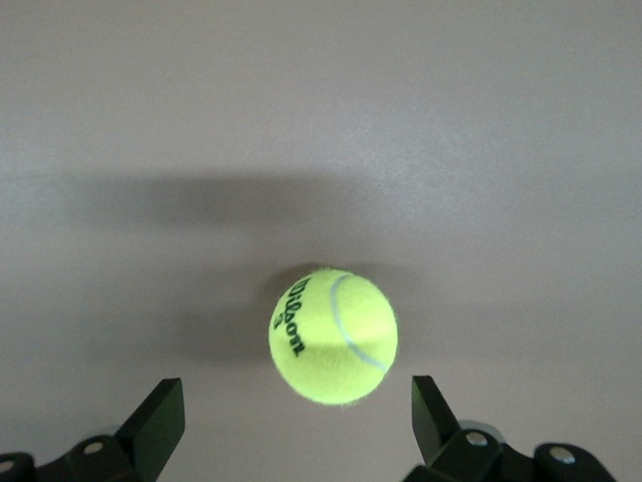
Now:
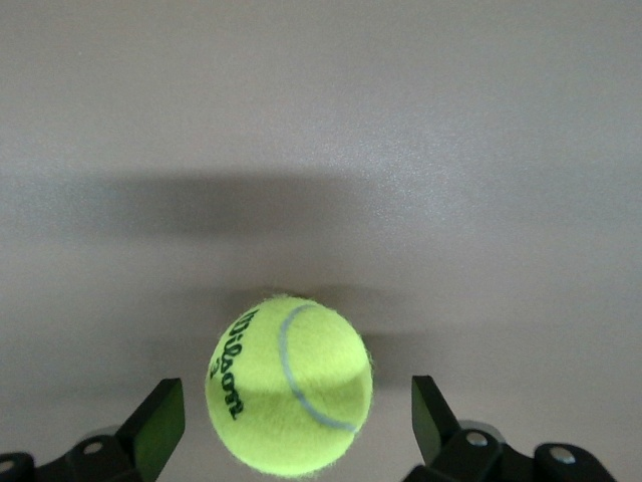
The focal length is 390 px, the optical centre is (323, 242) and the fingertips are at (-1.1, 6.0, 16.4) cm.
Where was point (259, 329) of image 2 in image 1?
[314, 291]
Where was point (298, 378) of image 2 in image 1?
[346, 326]
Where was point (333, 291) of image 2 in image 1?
[363, 268]
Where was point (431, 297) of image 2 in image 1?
[445, 275]
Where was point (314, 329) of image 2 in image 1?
[356, 292]
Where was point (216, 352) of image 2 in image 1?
[277, 310]
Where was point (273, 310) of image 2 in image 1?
[323, 278]
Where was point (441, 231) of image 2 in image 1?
[453, 220]
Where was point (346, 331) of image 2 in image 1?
[379, 295]
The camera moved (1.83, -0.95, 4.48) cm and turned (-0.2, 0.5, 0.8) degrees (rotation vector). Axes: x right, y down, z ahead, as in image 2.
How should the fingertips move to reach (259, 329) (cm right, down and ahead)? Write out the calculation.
Same point in image 1: (314, 291)
Lens distortion: small
Without the rotation = (314, 291) rotated by (0.2, -0.5, -0.8) degrees = (311, 290)
Disparity in x = 311 - 259 = 52 px
Pixels from centre = 311 - 323 = -12 px
Depth = (focal length * move right - pixels from centre * move ahead) / disparity = (390 * 1.83 - (-12) * 4.48) / 52 = (713.7 - (-53.76)) / 52 = 767.46 / 52 = 14.8 cm
Right of the camera = (x - centre x) * depth / focal length = (259 - 323) * 14.8 / 390 = -2.4 cm
Down from the camera = (y - centre y) * depth / focal length = (329 - 242) * 14.8 / 390 = 3.3 cm
Offset = (right, down, depth) - fingertips = (-2.4, 3.3, 14.8) - (-1.1, 6.0, 16.4) = (-1.3, -2.7, -1.6) cm
Between the fingers? no
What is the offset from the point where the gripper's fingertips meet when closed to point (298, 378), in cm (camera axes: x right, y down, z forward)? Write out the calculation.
Same point in image 1: (346, 326)
Lens distortion: small
Without the rotation = (346, 326) rotated by (0.2, -0.5, -0.8) degrees = (344, 324)
Disparity in y = 324 - 378 = -54 px
Pixels from centre = 324 - 242 = 82 px
Depth = (focal length * move down - pixels from centre * move ahead) / disparity = (390 * (-0.95) - 82 * 4.48) / (-54) = (-370.5 - 367.36) / (-54) = -737.86 / (-54) = 13.7 cm
Right of the camera = (x - centre x) * depth / focal length = (298 - 323) * 13.7 / 390 = -0.9 cm
Down from the camera = (y - centre y) * depth / focal length = (378 - 242) * 13.7 / 390 = 4.8 cm
Offset = (right, down, depth) - fingertips = (-0.9, 4.8, 13.7) - (-1.1, 6.0, 16.4) = (0.2, -1.2, -2.7) cm
Between the fingers? maybe
